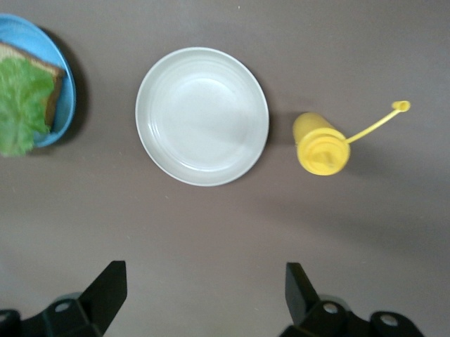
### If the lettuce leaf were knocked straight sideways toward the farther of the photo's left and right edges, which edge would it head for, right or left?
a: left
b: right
b: right

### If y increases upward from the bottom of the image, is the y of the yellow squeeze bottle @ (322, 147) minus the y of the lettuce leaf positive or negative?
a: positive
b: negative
b: negative

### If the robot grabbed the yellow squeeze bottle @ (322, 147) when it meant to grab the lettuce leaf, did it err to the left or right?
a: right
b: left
a: right

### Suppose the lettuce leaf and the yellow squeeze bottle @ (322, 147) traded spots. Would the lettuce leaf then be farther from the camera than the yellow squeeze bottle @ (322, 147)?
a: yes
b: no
b: no

